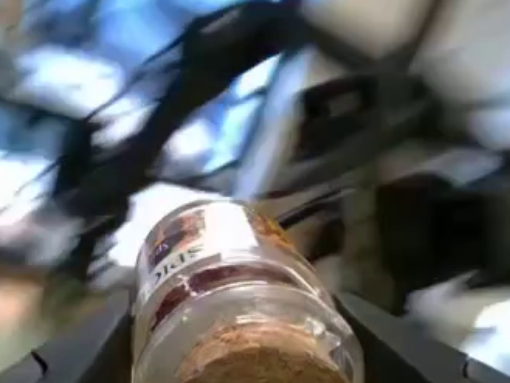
### How far are the pincers' tips from the cork stopper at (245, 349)? Give it in mm. Just the number.
34

